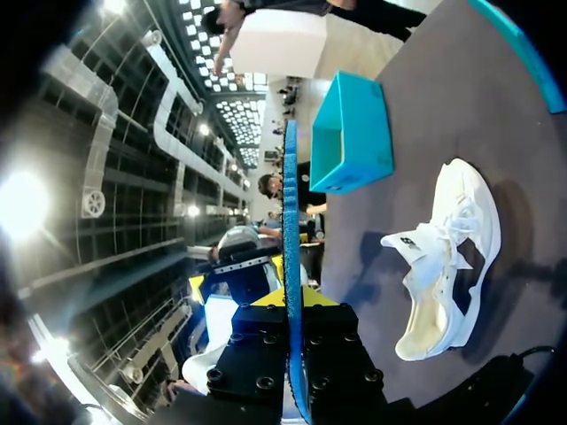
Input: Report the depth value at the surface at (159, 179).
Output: 15.2 ft
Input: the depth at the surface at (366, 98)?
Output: 1.3 ft
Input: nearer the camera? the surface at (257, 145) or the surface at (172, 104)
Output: The surface at (172, 104)
